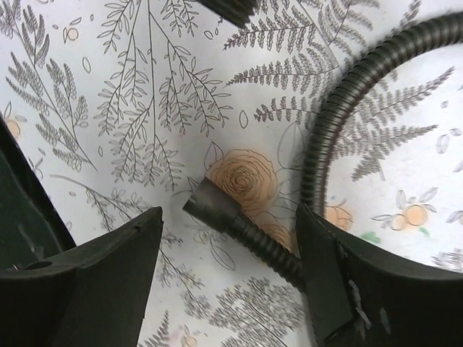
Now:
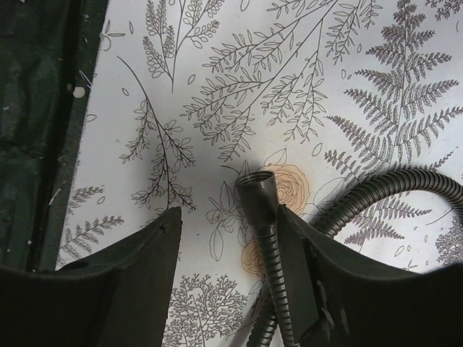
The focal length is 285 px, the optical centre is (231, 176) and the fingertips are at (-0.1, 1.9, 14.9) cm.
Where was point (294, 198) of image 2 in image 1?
[258, 176]
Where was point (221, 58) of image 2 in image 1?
[105, 118]
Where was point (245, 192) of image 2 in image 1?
[190, 210]
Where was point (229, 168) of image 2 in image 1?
[180, 192]
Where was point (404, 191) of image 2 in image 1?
[385, 77]
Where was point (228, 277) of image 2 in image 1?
[255, 278]
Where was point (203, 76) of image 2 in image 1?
[106, 142]
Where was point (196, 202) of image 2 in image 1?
[178, 235]
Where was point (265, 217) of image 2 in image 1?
[221, 221]
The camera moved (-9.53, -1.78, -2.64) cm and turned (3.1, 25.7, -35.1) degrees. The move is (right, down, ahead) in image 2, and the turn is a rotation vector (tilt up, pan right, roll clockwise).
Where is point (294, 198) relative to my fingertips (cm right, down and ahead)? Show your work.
In image 1: (258, 176)
Lens distortion: small
Without the rotation = (258, 176) rotated by (-3.1, -25.7, 35.1) degrees = (124, 167)
Disparity in x = 124 − 294 = -170 px
Pixels from centre = 124 − 231 = -107 px
Depth = (focal length × move right − pixels from centre × move ahead) / disparity = (285 × (-9.53) − (-107) × (-2.64)) / (-170) = (-2716.05 − 282.48) / (-170) = -2998.53 / (-170) = 17.6 cm
Right of the camera = (x − centre x) × depth / focal length = (294 − 231) × 17.6 / 285 = 3.9 cm
Down from the camera = (y − centre y) × depth / focal length = (198 − 176) × 17.6 / 285 = 1.4 cm
Offset = (right, down, depth) − fingertips = (3.9, 1.4, 17.6) − (-0.1, 1.9, 14.9) = (4.0, -0.5, 2.7) cm
Between the fingers? no
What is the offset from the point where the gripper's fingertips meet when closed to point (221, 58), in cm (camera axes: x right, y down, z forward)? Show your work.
In image 1: (105, 118)
Lens distortion: small
Without the rotation = (105, 118) rotated by (-3.1, -25.7, 35.1) degrees = (-4, -10)
Disparity in x = -4 − 221 = -225 px
Pixels from centre = -4 − 231 = -235 px
Depth = (focal length × move right − pixels from centre × move ahead) / disparity = (285 × (-9.53) − (-235) × (-2.64)) / (-225) = (-2716.05 − 620.4) / (-225) = -3336.45 / (-225) = 14.8 cm
Right of the camera = (x − centre x) × depth / focal length = (221 − 231) × 14.8 / 285 = -0.5 cm
Down from the camera = (y − centre y) × depth / focal length = (58 − 176) × 14.8 / 285 = -6.1 cm
Offset = (right, down, depth) − fingertips = (-0.5, -6.1, 14.8) − (-0.1, 1.9, 14.9) = (-0.4, -8.0, -0.1) cm
Between the fingers? no
